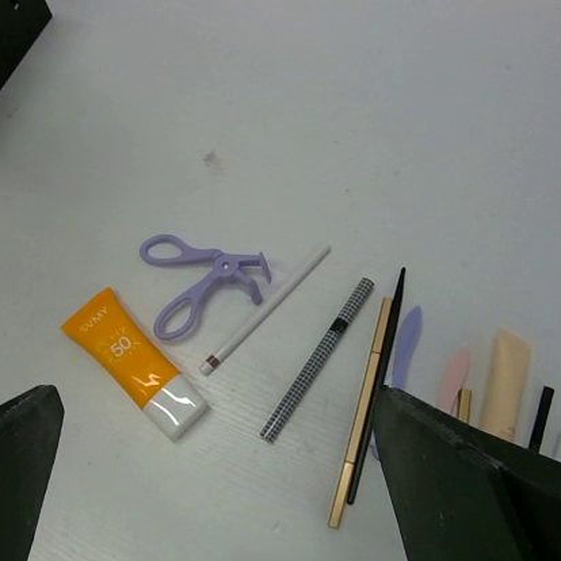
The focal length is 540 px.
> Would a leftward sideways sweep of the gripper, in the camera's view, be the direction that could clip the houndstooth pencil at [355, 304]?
no
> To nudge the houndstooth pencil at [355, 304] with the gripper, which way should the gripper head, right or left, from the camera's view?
right
